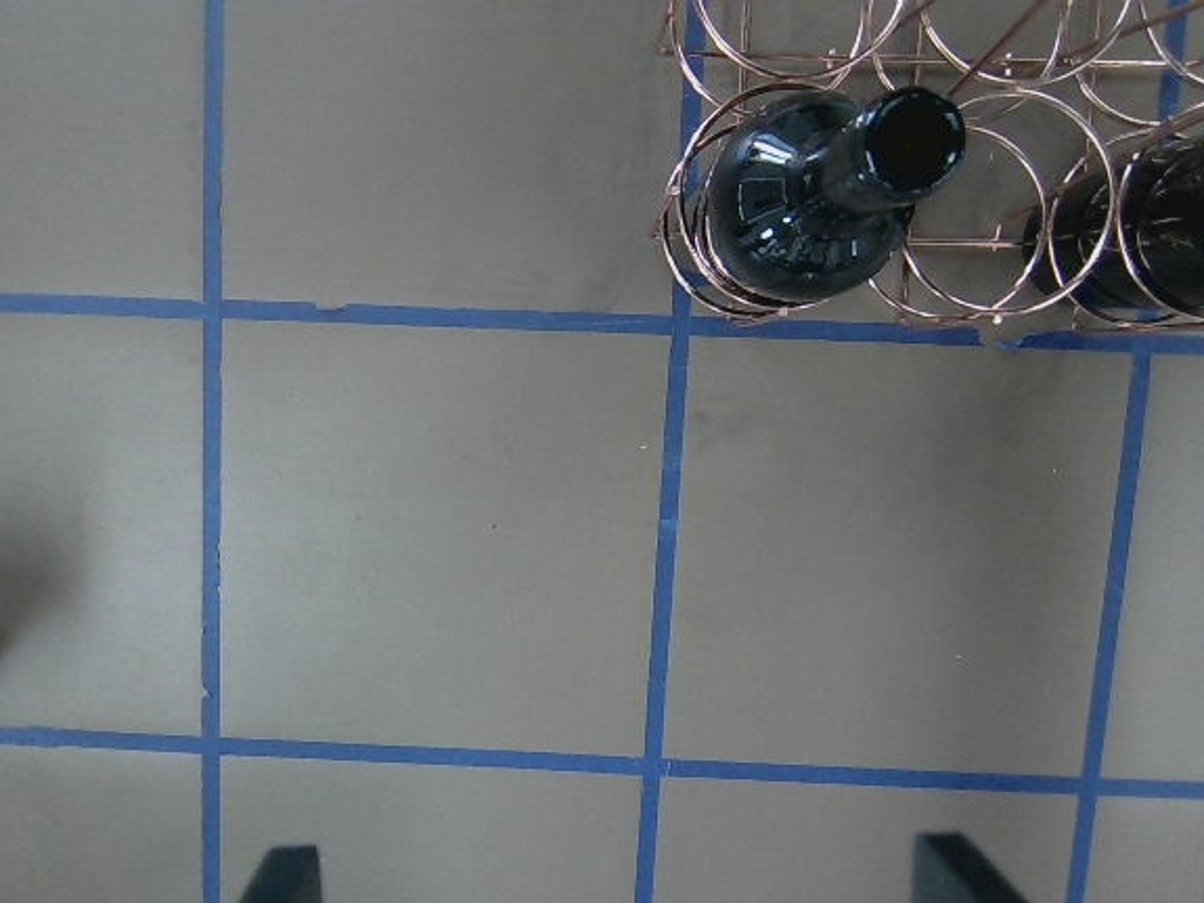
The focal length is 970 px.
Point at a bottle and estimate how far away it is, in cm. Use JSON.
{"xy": [815, 187], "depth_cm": 29.5}
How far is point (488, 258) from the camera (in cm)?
50.0
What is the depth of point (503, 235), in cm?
49.9
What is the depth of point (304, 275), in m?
0.50
